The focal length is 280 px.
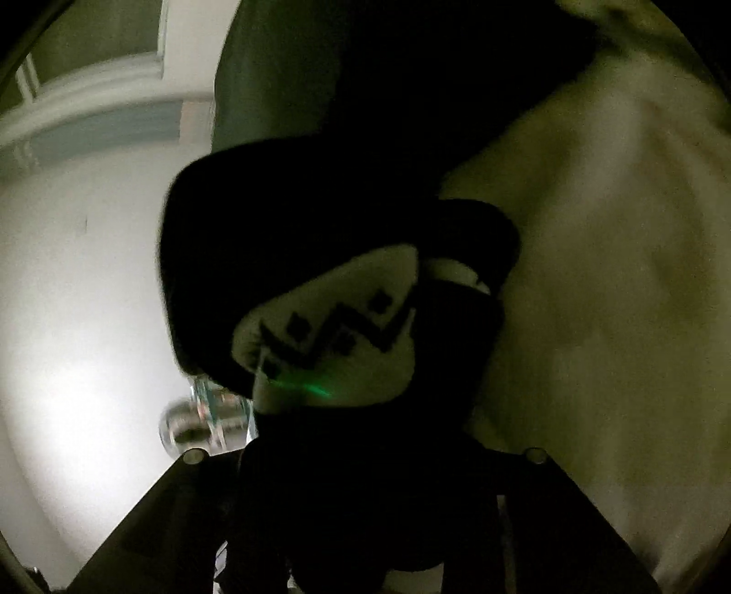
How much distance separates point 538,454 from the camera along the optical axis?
0.065 metres

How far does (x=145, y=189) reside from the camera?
129.5 centimetres

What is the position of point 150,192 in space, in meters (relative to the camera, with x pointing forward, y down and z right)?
(1.318, -0.776, -1.423)

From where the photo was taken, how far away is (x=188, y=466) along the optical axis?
62 millimetres

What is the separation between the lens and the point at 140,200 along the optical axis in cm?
127.5

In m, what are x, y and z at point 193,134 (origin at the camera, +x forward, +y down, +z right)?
(1.210, -1.065, -1.056)

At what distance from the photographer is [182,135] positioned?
117.6cm

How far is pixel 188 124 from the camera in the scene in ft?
3.708

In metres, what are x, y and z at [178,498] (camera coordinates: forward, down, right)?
(0.049, 0.050, -0.050)

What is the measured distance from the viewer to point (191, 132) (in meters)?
1.193

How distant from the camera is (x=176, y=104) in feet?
3.236

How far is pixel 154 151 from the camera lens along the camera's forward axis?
45.75 inches
